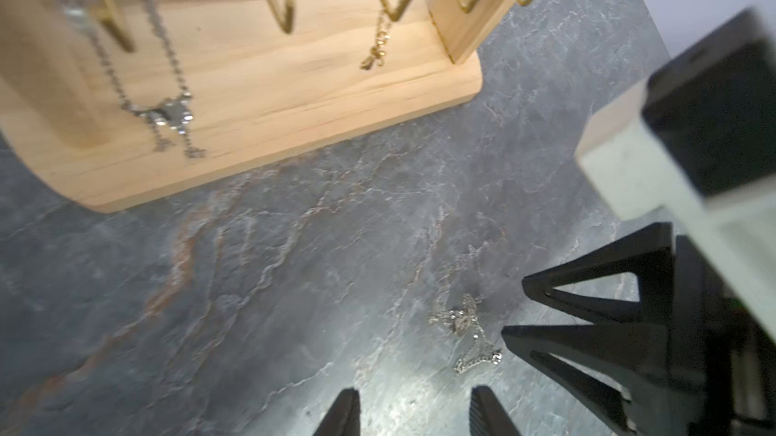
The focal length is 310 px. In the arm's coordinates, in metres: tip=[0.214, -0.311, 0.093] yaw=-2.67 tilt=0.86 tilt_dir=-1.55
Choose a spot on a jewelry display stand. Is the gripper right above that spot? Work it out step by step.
Jewelry display stand: at (275, 99)
Where the gripper would land: (343, 372)
Gap right in the image ≈ -0.048 m
Gap up in the image ≈ 0.130 m
Image right, in the arm's axes = (cos(yaw), sin(yaw)) = (cos(-2.67), sin(-2.67)) = (-0.891, -0.454)
Image up, in the arm's axes = (-sin(yaw), cos(yaw)) = (0.454, -0.891)
Move = gap right * image right + gap up * image up = -0.048 * (-0.891, -0.454) + 0.130 * (0.454, -0.891) = (0.102, -0.094) m
Target = tip + move = (0.214, -0.311) + (0.102, -0.094) = (0.316, -0.405) m
Length of the move = sqrt(0.102^2 + (-0.094)^2) = 0.139 m
Lined up (within 0.02 m)? 0.139 >= 0.02, so no
